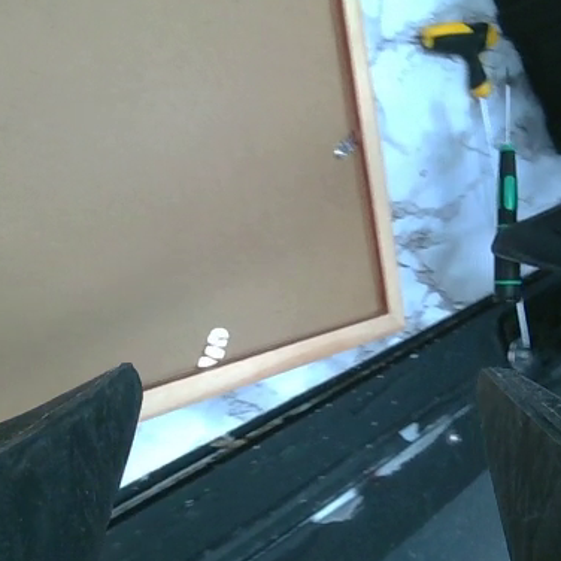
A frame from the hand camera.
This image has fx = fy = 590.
How far from the tips of my gripper is the brown backing board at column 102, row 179 in centimeters? Reply in plain English.

The fingertips are 18.8 centimetres from the brown backing board.

